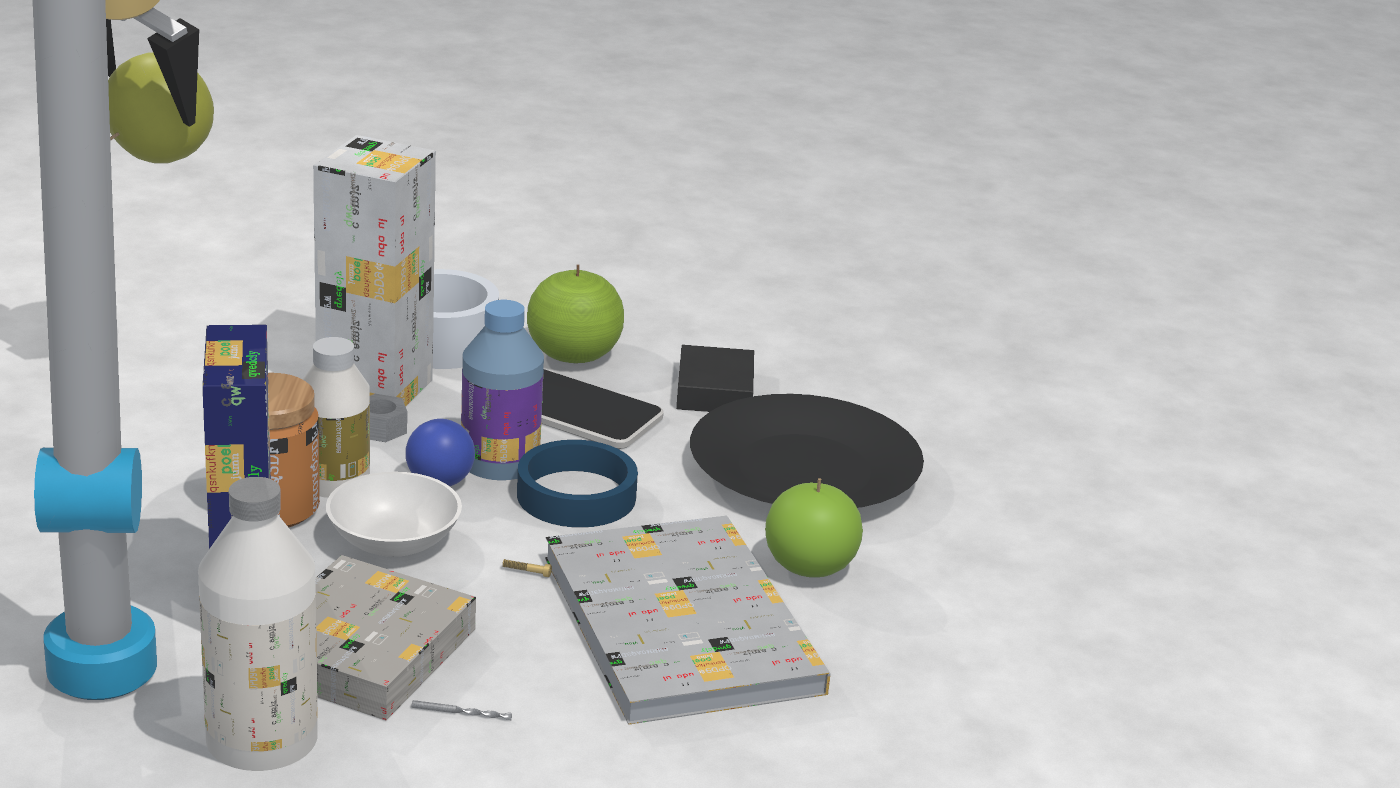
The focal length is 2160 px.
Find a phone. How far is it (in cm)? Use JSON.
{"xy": [595, 411], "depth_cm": 175.9}
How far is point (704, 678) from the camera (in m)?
1.425
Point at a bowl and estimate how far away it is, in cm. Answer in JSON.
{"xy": [393, 512], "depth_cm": 160.4}
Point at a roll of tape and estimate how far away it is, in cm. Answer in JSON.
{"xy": [573, 504], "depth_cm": 160.5}
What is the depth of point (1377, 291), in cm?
210.2
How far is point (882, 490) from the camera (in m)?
1.669
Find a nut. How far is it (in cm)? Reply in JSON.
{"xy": [387, 417], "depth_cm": 170.1}
